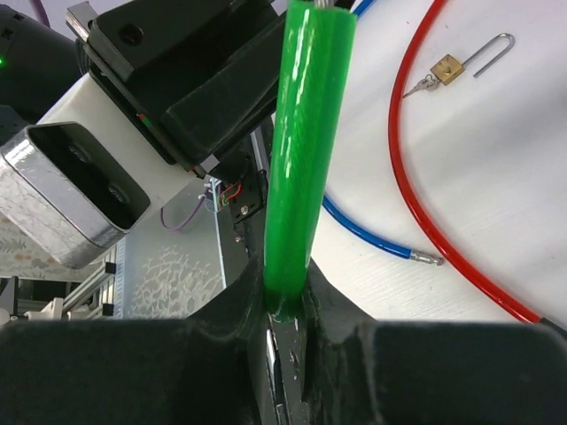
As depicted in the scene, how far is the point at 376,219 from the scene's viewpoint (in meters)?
0.422

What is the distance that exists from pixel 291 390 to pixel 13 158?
414 mm

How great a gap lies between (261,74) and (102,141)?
0.068 m

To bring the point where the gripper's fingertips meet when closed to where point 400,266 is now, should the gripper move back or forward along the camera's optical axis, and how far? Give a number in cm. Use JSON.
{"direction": "forward", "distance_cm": 23.7}

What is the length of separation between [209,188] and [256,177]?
13.8 centimetres

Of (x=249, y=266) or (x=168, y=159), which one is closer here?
(x=249, y=266)

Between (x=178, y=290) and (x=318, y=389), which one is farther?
(x=178, y=290)

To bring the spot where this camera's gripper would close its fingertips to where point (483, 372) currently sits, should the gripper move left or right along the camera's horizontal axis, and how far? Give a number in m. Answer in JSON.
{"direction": "right", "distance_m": 0.019}

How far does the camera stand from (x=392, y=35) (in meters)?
0.489

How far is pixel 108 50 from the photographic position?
0.122 metres

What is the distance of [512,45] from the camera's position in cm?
37.2

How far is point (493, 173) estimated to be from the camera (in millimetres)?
349

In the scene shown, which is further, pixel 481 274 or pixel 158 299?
pixel 158 299

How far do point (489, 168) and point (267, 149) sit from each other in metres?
0.361

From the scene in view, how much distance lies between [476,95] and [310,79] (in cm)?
39.6

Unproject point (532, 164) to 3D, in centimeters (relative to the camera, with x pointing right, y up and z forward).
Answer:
(23.5, 5.0, 32.9)

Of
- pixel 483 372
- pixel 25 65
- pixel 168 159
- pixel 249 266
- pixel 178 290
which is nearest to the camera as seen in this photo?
pixel 483 372

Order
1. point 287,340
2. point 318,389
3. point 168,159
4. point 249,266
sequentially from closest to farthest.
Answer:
point 318,389, point 249,266, point 168,159, point 287,340

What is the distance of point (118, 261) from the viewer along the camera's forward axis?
850 mm

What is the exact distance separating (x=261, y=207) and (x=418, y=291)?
0.282 meters

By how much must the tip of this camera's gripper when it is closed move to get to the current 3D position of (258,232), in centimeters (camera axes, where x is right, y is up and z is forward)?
(-4.4, -0.6, 40.1)

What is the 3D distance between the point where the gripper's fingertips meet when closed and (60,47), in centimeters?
17.1

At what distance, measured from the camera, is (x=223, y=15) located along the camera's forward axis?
5.32 inches

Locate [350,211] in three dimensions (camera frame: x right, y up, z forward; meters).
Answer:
(0.083, 0.007, 0.451)

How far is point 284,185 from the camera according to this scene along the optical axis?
0.076 meters

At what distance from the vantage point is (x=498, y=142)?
355 millimetres

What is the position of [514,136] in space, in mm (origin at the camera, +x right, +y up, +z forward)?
(229, 80, 346)
